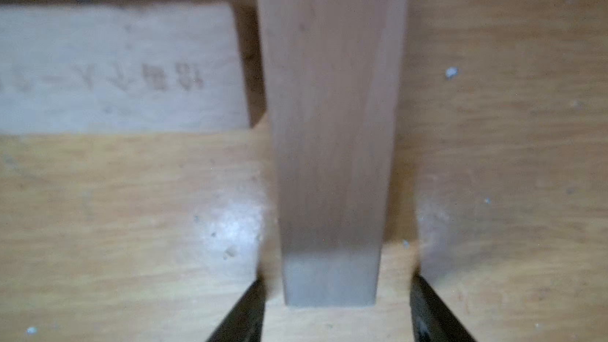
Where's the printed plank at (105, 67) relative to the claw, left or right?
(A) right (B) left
(B) left
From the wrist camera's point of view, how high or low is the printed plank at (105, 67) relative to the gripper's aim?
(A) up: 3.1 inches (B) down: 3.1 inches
(A) up: 3.1 inches
